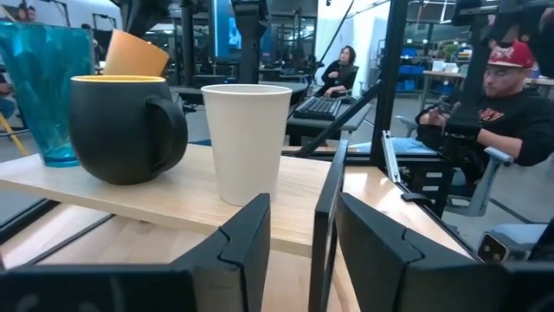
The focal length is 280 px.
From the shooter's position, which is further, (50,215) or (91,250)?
(50,215)

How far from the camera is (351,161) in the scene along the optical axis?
0.81 metres

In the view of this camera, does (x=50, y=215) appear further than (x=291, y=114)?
No

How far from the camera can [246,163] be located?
0.805ft

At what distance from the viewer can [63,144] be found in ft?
1.09

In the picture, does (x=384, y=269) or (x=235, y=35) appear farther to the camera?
(x=235, y=35)

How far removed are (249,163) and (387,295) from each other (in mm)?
188

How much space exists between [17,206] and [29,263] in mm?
168

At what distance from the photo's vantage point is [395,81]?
71.9 cm

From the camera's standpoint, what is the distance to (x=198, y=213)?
25.0 centimetres

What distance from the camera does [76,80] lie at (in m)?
0.25

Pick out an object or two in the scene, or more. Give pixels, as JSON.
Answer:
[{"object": "table", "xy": [431, 74]}]

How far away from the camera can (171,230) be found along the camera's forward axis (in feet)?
1.57

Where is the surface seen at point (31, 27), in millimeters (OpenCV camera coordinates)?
(-253, -134, 284)

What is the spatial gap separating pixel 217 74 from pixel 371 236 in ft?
4.02

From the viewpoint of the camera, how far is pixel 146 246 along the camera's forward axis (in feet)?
1.43

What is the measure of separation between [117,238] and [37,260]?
10.0 cm

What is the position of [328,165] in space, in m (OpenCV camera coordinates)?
(0.065, 0.010, 0.373)
